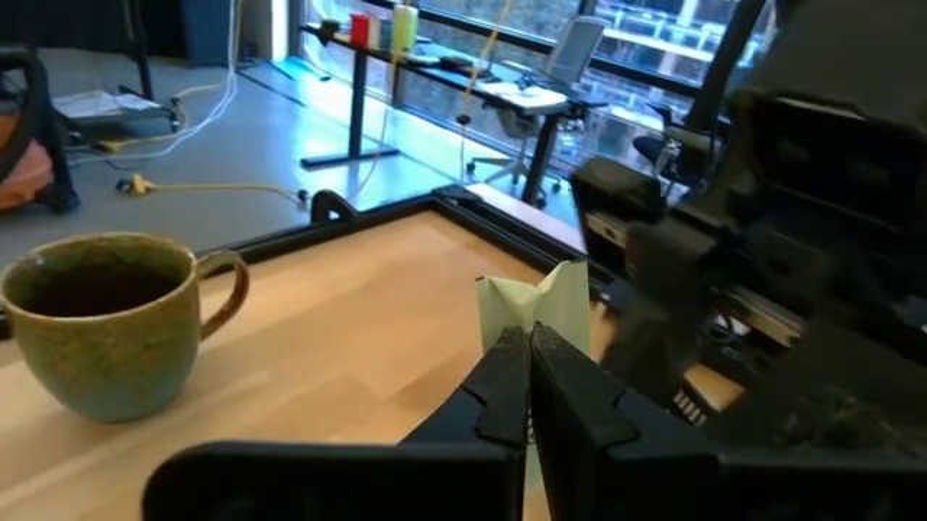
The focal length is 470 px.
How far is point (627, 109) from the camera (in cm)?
349.9
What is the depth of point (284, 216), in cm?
256.4
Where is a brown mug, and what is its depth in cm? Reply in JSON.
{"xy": [102, 319], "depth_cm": 27.1}
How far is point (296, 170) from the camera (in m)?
3.101
